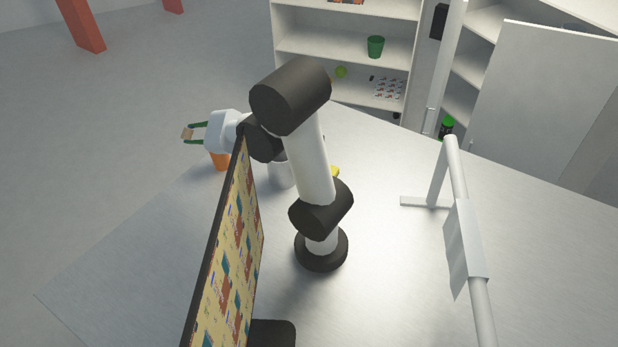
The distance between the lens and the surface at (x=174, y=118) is 96.1in.
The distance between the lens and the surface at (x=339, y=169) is 44.3in.
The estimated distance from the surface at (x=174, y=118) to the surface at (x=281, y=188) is 62.3in.
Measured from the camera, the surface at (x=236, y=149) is 24.2in away.
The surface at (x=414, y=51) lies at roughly 70.2in from the camera.
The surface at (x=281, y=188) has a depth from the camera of 43.3in.
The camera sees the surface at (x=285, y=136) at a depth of 27.7in.
